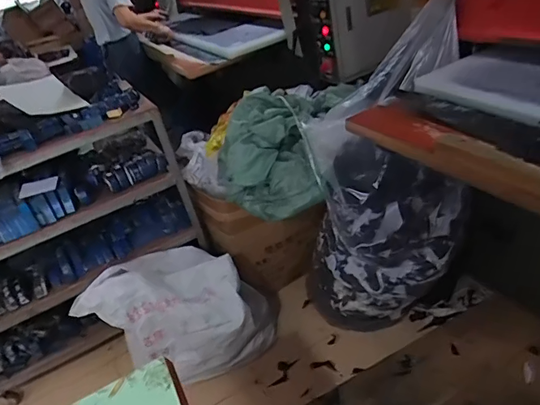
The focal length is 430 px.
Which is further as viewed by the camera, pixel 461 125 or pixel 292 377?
pixel 292 377

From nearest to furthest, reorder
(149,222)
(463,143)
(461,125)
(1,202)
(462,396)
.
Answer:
1. (463,143)
2. (461,125)
3. (462,396)
4. (1,202)
5. (149,222)

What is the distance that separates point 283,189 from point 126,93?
26.92 inches

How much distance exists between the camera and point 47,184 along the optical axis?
156.7cm

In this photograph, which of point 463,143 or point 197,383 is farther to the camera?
point 197,383

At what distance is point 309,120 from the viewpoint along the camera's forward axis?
1.409 meters

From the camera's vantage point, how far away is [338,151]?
4.356 ft

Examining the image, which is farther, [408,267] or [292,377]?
[292,377]

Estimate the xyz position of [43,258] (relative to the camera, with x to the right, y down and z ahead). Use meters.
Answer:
(-0.902, 0.224, 1.724)

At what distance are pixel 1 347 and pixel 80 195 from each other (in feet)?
2.637

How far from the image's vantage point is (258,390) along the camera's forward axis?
168.8 cm

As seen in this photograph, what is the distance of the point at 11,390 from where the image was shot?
1806 millimetres

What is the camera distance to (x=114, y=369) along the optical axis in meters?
1.960

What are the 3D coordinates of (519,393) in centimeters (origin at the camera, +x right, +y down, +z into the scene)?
(76.0, 58.1, 131.8)

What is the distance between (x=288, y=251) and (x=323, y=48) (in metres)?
0.913

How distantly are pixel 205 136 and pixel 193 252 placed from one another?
50.9cm

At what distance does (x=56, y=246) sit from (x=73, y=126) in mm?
531

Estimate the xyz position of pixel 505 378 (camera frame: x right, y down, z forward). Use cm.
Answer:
(74.5, 55.6, 137.3)

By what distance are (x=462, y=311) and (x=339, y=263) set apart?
551 millimetres

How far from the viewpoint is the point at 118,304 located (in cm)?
155.4

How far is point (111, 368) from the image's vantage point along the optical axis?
195.7 cm

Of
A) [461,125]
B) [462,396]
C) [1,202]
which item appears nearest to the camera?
[461,125]

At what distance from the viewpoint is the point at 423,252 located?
4.513 feet
